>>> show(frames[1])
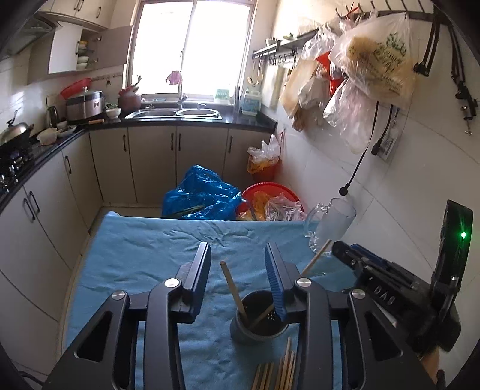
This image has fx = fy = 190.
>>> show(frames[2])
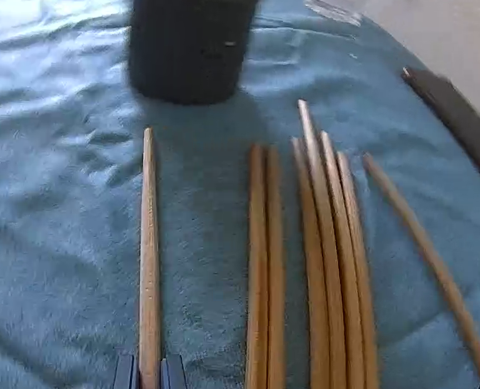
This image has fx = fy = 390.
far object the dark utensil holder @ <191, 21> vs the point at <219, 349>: the dark utensil holder @ <191, 21>
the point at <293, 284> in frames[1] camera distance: 8 centimeters
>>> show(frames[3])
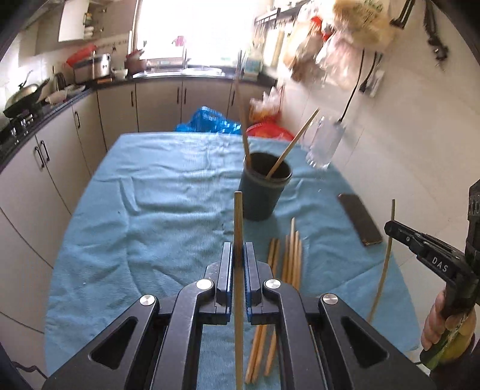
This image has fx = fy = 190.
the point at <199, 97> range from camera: 122 centimeters
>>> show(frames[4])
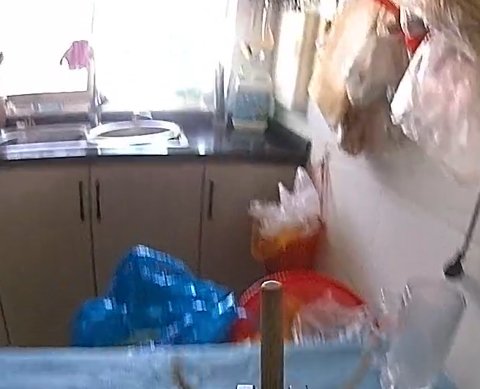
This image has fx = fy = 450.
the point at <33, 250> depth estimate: 140 centimeters
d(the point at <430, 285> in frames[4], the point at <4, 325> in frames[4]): 149 centimeters
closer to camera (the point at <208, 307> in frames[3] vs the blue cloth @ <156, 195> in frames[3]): the point at <208, 307> in frames[3]
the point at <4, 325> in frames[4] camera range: 146 centimeters
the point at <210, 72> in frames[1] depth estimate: 146 centimeters
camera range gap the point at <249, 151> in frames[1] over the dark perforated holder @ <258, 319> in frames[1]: 94 centimeters
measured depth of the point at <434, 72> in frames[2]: 56 centimeters
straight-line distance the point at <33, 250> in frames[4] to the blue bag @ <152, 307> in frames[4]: 72 centimeters
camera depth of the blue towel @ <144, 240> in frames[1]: 41 centimeters
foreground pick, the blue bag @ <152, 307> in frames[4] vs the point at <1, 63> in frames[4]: the blue bag @ <152, 307> in frames[4]
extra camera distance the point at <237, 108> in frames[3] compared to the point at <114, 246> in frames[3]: 110 centimeters
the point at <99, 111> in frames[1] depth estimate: 99 centimeters
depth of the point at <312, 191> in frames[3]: 44 centimeters
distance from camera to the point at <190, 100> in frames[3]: 122 centimeters
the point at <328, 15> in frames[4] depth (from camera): 133 centimeters
